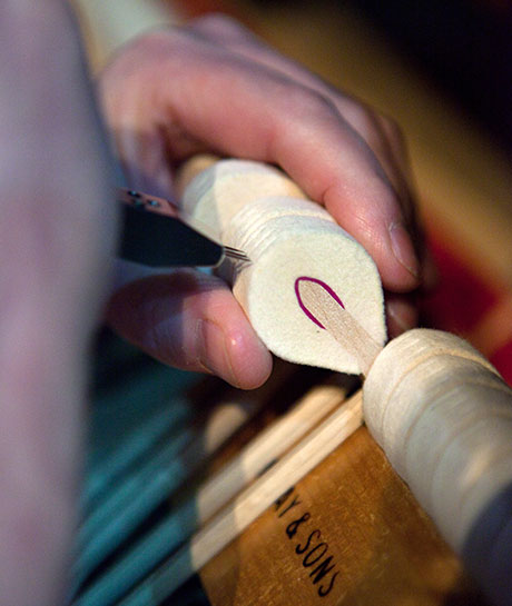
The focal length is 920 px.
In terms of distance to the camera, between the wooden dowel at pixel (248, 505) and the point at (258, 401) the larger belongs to the point at (258, 401).
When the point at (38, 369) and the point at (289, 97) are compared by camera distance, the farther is the point at (289, 97).
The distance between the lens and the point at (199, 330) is 19.4 centimeters.
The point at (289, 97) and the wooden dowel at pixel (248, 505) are 9.9 centimeters apart.
